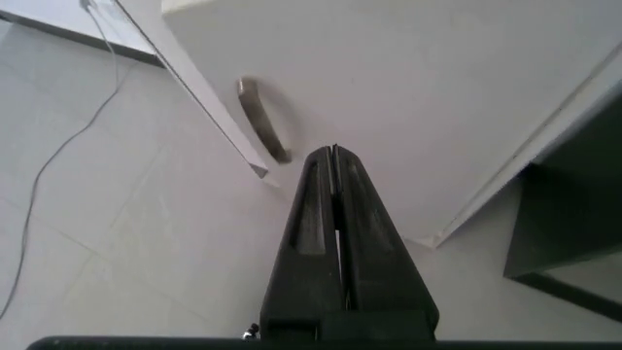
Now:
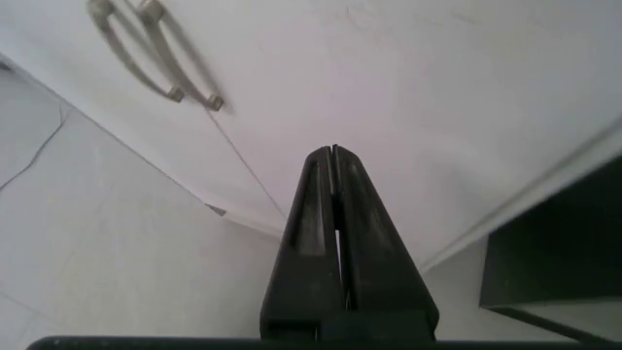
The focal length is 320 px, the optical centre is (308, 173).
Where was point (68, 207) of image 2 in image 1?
[121, 164]
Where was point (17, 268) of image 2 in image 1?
[78, 214]
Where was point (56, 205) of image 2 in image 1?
[111, 162]
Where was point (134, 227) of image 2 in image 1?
[180, 184]
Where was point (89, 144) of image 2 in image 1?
[141, 109]
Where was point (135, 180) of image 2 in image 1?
[182, 143]
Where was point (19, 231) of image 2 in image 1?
[79, 183]
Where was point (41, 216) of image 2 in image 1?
[97, 170]
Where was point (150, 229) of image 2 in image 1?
[194, 187]
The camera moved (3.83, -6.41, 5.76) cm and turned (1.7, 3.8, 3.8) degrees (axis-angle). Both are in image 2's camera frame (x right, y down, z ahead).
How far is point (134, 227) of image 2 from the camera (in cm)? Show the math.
Match in image 1: (180, 184)
Lens distortion: small
With the camera's turn undone = (180, 184) rotated by (-1.7, -3.8, -3.8) degrees = (156, 203)
Disparity in y = 203 - 227 = -24 px
Pixels from centre = 203 - 173 = 30 px
Depth = (focal length × move down - pixels from centre × move ahead) / disparity = (320 × (-6.41) - 30 × 5.76) / (-24) = (-2051.2 - 172.8) / (-24) = -2224 / (-24) = 92.7 cm
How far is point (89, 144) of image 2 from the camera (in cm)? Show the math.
Match in image 1: (141, 109)
Lens distortion: small
With the camera's turn undone = (141, 109) rotated by (-1.7, -3.8, -3.8) degrees = (110, 129)
Disparity in x = 110 - 89 = 21 px
Pixels from centre = 110 - 308 = -198 px
Depth = (focal length × move right - pixels from centre × move ahead) / disparity = (320 × 3.83 - (-198) × 5.76) / 21 = (1225.6 - (-1140.48)) / 21 = 2366.08 / 21 = 112.7 cm
